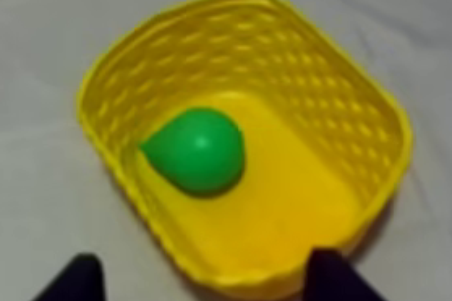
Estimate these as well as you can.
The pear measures sixty-seven millimetres across.
